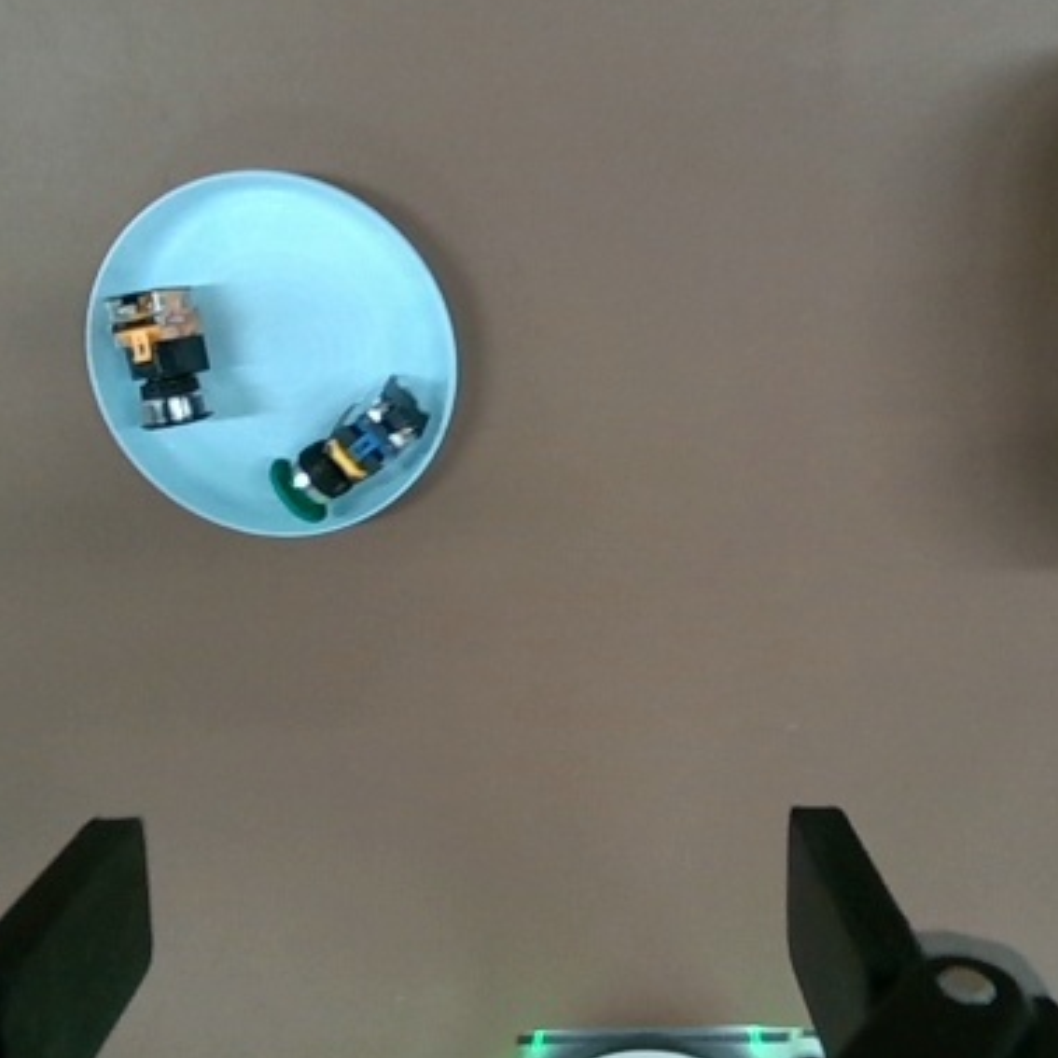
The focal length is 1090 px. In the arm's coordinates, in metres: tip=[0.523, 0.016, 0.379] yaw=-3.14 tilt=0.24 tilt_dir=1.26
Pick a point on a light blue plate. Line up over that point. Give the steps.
Light blue plate: pixel (320, 303)
Where the gripper would land: (581, 305)
Offset right in the picture ≈ -0.130 m
Offset up in the picture ≈ 0.001 m
Picture right, in the arm's axes = (cos(yaw), sin(yaw)) = (cos(-3.14), sin(-3.14)) = (-1.000, -0.002)
Picture up, in the arm's axes = (-sin(yaw), cos(yaw)) = (0.002, -1.000)
Move = offset right × picture right + offset up × picture up = -0.130 × (-1.000, -0.002) + 0.001 × (0.002, -1.000) = (0.130, -0.001) m
Target = tip + move = (0.523, 0.016) + (0.130, -0.001) = (0.653, 0.015) m
Distance to move = √(0.130² + (-0.001)²) = 0.130 m
Already lined up (within 0.02 m)? 0.130 ≥ 0.02, so no
